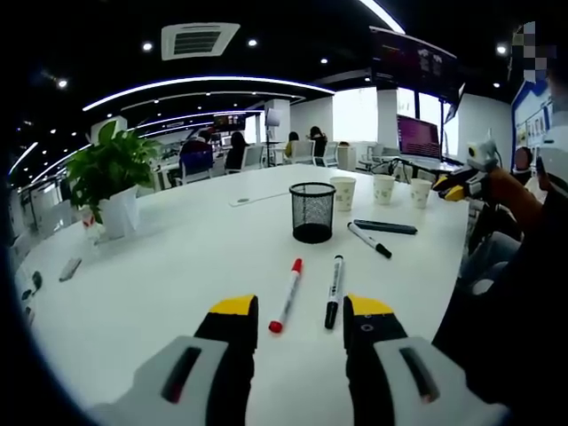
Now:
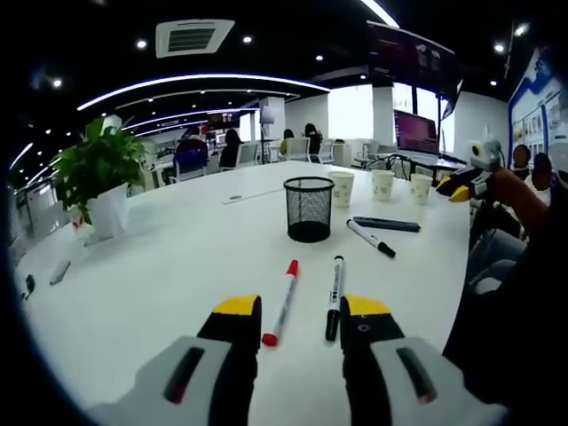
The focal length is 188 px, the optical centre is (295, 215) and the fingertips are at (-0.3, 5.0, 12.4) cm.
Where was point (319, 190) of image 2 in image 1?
[322, 195]
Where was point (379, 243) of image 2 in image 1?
[377, 244]
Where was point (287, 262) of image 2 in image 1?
[292, 260]
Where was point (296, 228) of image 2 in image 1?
[301, 230]
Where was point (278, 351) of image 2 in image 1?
[282, 337]
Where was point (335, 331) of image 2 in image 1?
[334, 322]
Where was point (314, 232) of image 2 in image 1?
[317, 234]
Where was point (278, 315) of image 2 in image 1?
[283, 306]
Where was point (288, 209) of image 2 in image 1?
[293, 212]
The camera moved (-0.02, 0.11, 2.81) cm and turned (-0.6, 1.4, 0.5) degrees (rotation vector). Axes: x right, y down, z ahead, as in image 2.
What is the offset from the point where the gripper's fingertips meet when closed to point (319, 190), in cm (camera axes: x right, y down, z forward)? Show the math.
In image 1: (322, 195)
Lens distortion: small
Without the rotation = (322, 195) rotated by (0.6, -1.4, -0.5) degrees = (317, 193)
Shift in y = 193 - 190 = 3 px, too small to triangulate
Depth by eye ~ 29.1 cm
Right of the camera = (x - centre x) * depth / focal length = (319 - 295) * 29.1 / 188 = 3.7 cm
Down from the camera = (y - centre y) * depth / focal length = (190 - 215) * 29.1 / 188 = -3.9 cm
Offset = (right, down, depth) - fingertips = (3.7, -3.9, 29.1) - (-0.3, 5.0, 12.4) = (4.0, -8.9, 16.7) cm
Between the fingers? no
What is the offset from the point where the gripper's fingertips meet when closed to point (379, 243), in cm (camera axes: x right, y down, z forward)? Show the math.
In image 1: (377, 244)
Lens distortion: small
Without the rotation = (377, 244) rotated by (0.6, -1.4, -0.5) degrees = (372, 241)
Shift in x = 372 - 379 = -7 px, too small to triangulate
Depth by eye ~ 29.2 cm
Right of the camera ~ 14.1 cm
Down from the camera ~ 4.7 cm
Offset = (right, down, depth) - fingertips = (14.1, 4.7, 29.2) - (-0.3, 5.0, 12.4) = (14.4, -0.3, 16.8) cm
Between the fingers? no
